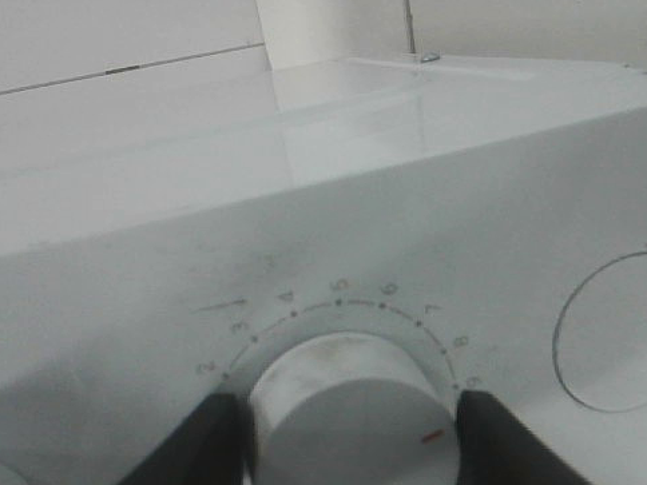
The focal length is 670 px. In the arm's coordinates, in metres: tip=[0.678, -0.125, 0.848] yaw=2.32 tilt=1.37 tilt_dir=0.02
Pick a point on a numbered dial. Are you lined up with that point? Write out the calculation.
Numbered dial: pixel (352, 442)
Spot straight below the gripper: (339, 443)
Error right in the picture: about 0.002 m
Error up in the picture: about 0.012 m
Picture right, in the arm's axes = (cos(yaw), sin(yaw)) = (cos(2.32), sin(2.32)) = (-0.681, 0.732)
Picture up, in the arm's axes = (-sin(yaw), cos(yaw)) = (-0.732, -0.681)
Move = error right * picture right + error up * picture up = 0.002 * (-0.681, 0.732) + 0.012 * (-0.732, -0.681) = (-0.010, -0.007) m
Target = tip + move = (0.678, -0.125) + (-0.010, -0.007) = (0.668, -0.132) m
Distance to move = sqrt((-0.010)^2 + (-0.007)^2) = 0.012 m
Lined up (within 0.02 m)? 0.012 < 0.02, so yes
